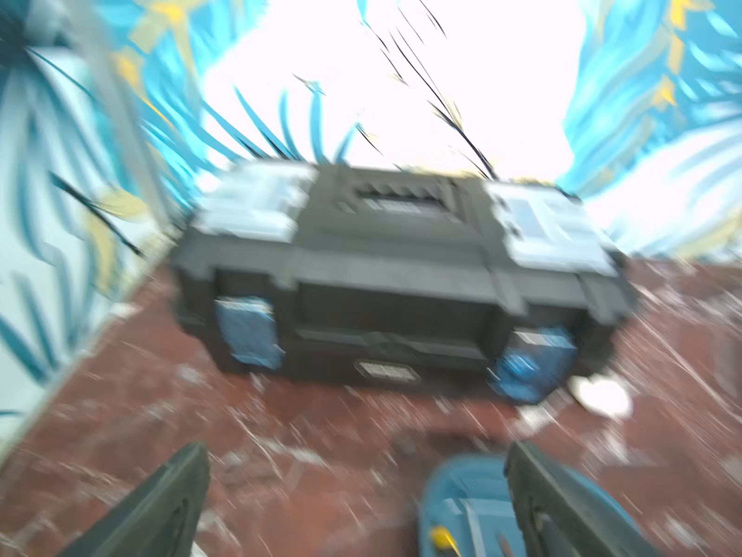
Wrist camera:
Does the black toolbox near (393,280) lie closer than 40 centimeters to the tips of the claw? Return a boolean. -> True
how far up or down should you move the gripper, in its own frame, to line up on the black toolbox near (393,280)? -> Down by 2.7 centimeters
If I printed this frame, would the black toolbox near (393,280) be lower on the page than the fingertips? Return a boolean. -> False
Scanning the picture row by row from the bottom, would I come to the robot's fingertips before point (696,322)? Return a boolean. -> True
